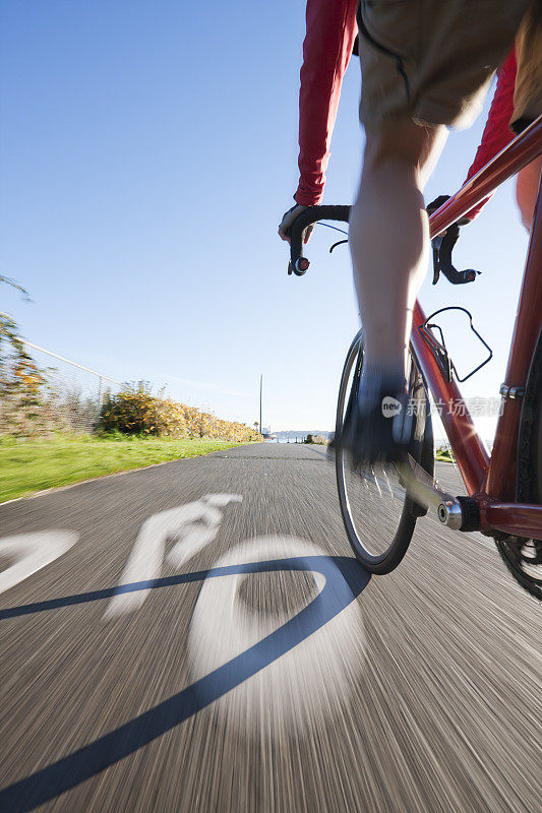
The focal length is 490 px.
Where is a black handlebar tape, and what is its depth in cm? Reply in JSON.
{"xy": [301, 228], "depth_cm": 123.6}
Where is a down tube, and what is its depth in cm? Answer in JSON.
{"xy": [452, 422], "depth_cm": 107.1}
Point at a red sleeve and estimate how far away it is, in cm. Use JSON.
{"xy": [495, 126], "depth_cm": 118.3}
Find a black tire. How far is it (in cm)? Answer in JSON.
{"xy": [397, 495], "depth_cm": 118.7}
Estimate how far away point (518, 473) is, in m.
0.890
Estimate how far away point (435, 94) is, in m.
0.843
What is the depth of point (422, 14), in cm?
80.4
